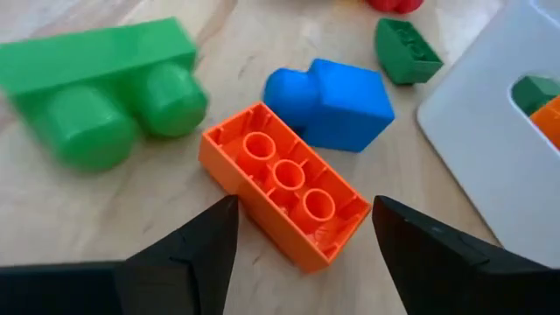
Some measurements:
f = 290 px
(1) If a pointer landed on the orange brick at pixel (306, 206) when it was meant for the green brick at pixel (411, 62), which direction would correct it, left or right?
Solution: right
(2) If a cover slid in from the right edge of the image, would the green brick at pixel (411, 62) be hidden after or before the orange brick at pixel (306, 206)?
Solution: before
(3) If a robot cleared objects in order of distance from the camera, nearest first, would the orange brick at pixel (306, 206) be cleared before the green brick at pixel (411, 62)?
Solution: yes
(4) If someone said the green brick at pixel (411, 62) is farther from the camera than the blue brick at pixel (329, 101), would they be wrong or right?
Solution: right
